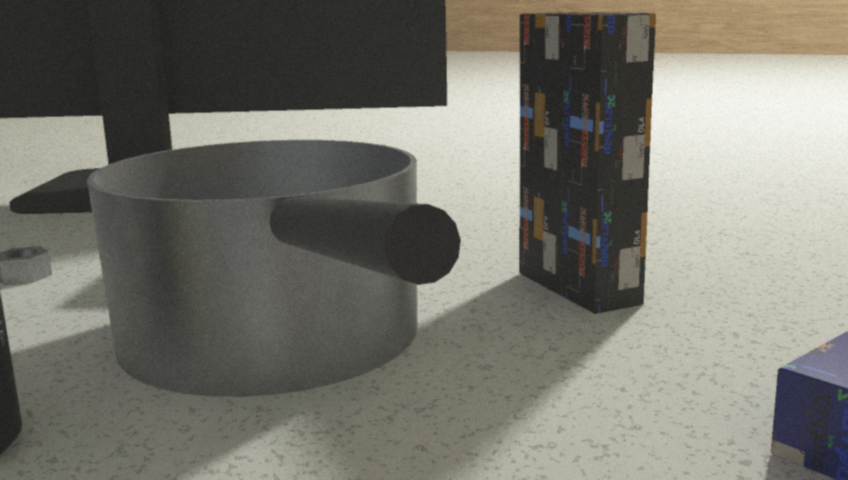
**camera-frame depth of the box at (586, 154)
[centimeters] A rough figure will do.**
49 centimeters

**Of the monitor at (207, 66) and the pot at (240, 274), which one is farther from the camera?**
the monitor

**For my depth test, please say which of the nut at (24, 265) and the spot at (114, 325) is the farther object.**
the nut at (24, 265)

